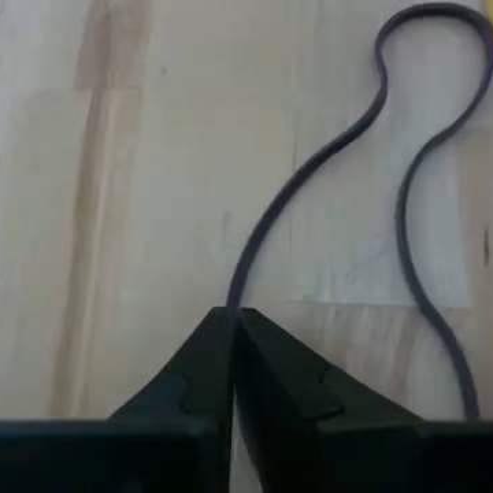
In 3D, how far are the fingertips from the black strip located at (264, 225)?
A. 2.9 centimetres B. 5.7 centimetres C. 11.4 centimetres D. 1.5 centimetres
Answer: A
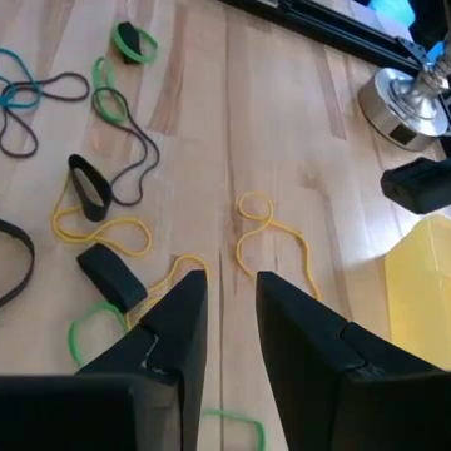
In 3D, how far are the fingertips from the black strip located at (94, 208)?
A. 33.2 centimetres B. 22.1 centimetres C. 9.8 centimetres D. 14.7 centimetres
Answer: B
